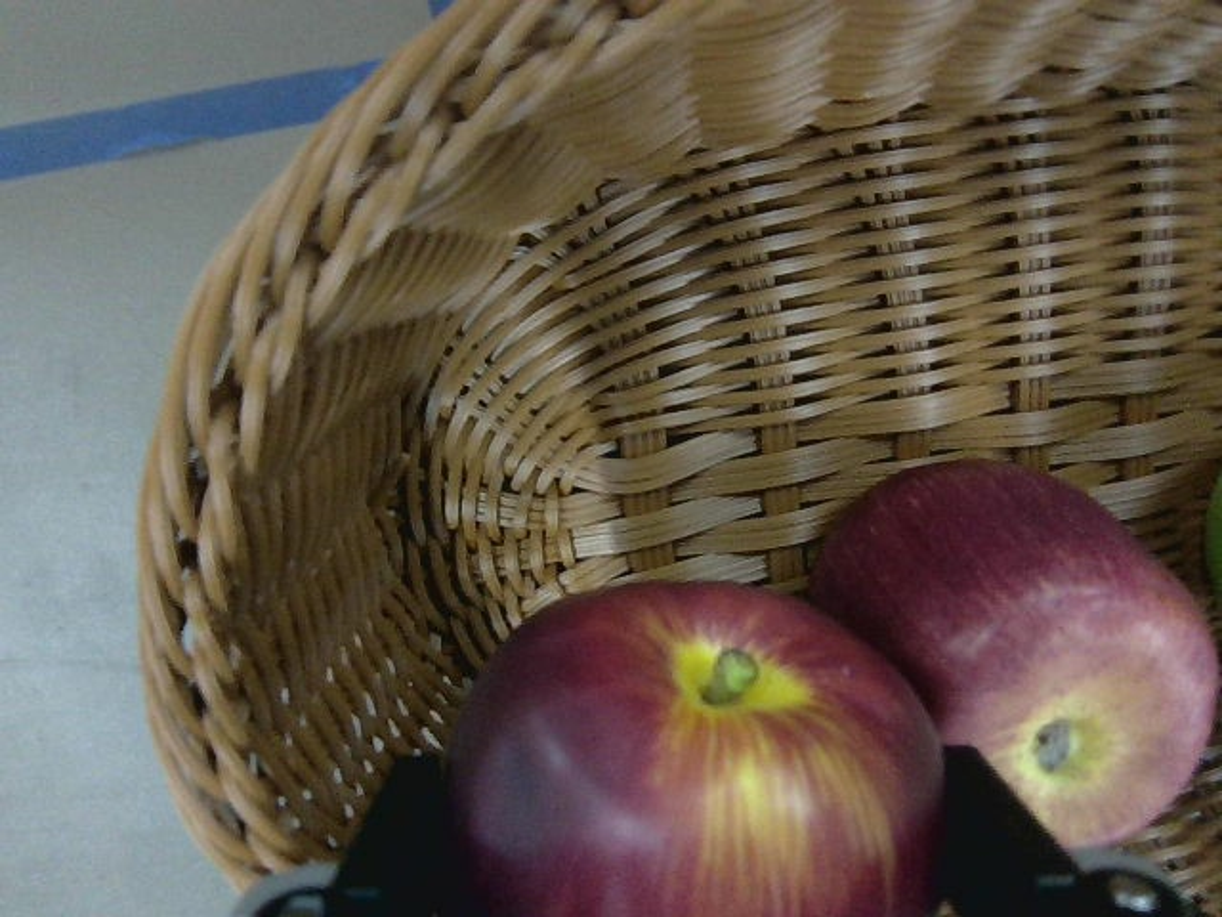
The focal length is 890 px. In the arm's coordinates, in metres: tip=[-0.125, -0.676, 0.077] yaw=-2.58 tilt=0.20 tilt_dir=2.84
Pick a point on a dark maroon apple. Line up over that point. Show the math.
Dark maroon apple: pixel (697, 784)
Spot straight below the gripper: (625, 616)
Gap right in the picture ~ -0.005 m, after correcting for the viewing angle (in raw pixels, the point is right of the landing spot)
Gap up in the picture ~ 0.027 m, after correcting for the viewing angle (in raw pixels, the point is below the landing spot)
Picture right, in the arm's axes = (cos(yaw), sin(yaw)) = (cos(-2.58), sin(-2.58)) = (-0.846, -0.533)
Picture up, in the arm's axes = (-sin(yaw), cos(yaw)) = (0.533, -0.846)
Move = gap right * picture right + gap up * picture up = -0.005 * (-0.846, -0.533) + 0.027 * (0.533, -0.846) = (0.019, -0.020) m
New position = tip + move = (-0.125, -0.676) + (0.019, -0.020) = (-0.106, -0.696) m
Distance to move = sqrt(0.019**2 + (-0.020)**2) = 0.028 m
Lined up to begin with (within 0.02 m)? 0.028 >= 0.02, so no
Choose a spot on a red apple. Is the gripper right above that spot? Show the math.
Red apple: pixel (1032, 640)
Spot straight below the gripper: (625, 616)
Gap right in the picture ~ 0.067 m
Gap up in the picture ~ 0.020 m, after correcting for the viewing angle (in raw pixels, the point is below the landing spot)
Picture right, in the arm's axes = (cos(yaw), sin(yaw)) = (cos(-2.58), sin(-2.58)) = (-0.846, -0.533)
Picture up, in the arm's axes = (-sin(yaw), cos(yaw)) = (0.533, -0.846)
Move = gap right * picture right + gap up * picture up = 0.067 * (-0.846, -0.533) + 0.020 * (0.533, -0.846) = (-0.046, -0.053) m
New position = tip + move = (-0.125, -0.676) + (-0.046, -0.053) = (-0.171, -0.729) m
Distance to move = sqrt((-0.046)**2 + (-0.053)**2) = 0.070 m
Lined up (within 0.02 m)? 0.070 >= 0.02, so no
